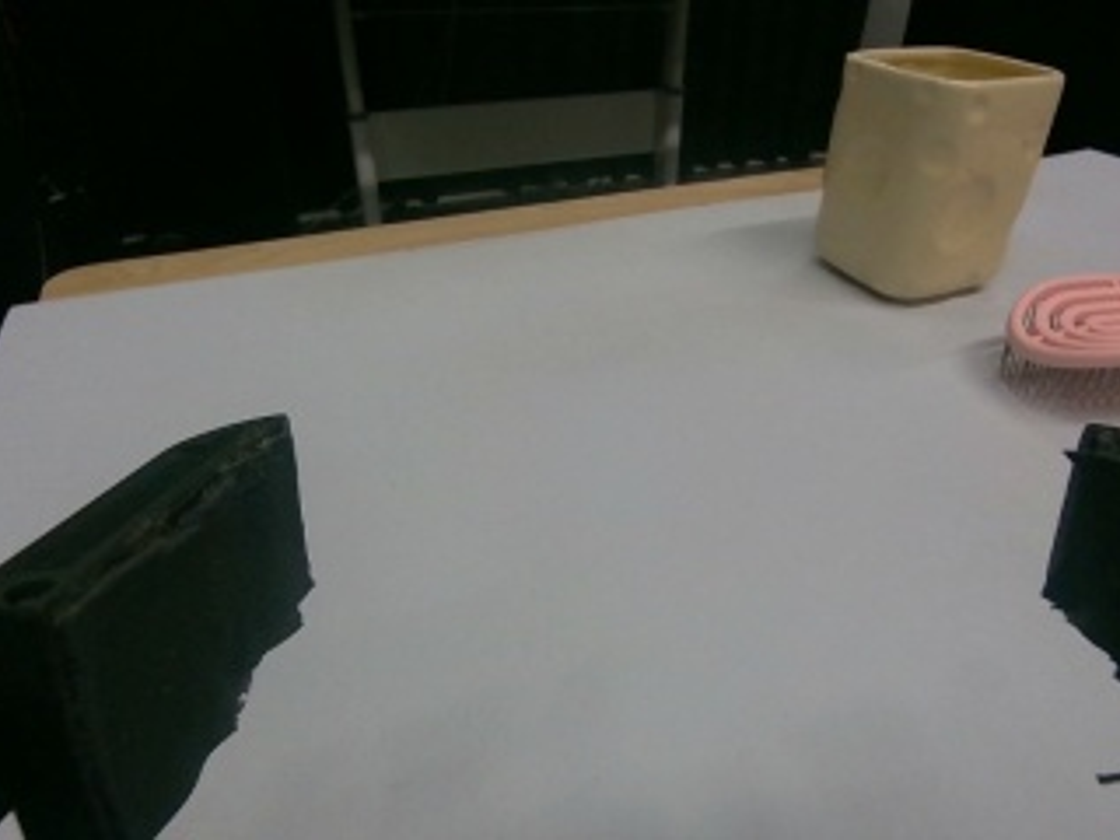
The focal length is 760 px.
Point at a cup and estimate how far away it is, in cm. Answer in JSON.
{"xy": [943, 120], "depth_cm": 34.3}
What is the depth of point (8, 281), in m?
1.24
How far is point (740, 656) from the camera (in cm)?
21.4
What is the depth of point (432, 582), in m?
0.23
